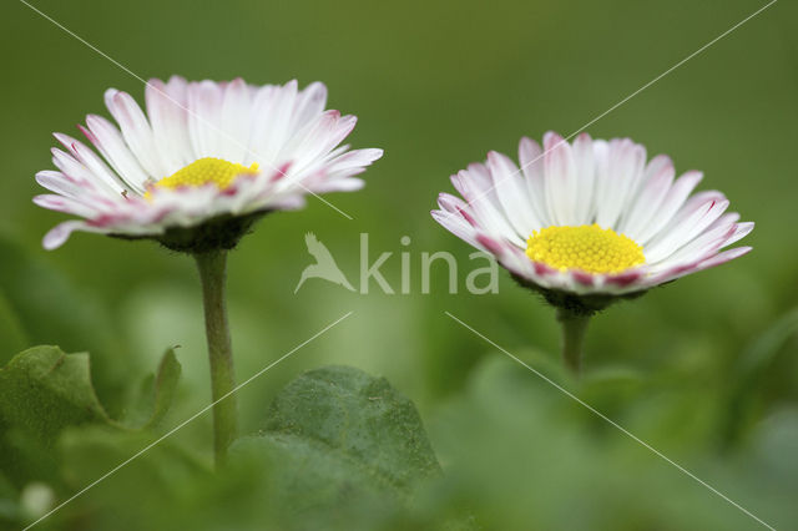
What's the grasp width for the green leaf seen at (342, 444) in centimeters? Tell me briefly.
1.2 centimetres
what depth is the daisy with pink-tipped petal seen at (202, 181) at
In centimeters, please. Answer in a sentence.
It's about 8.9 centimetres away.
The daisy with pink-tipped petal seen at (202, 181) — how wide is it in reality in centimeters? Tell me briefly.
About 2.2 centimetres, judging by the image.
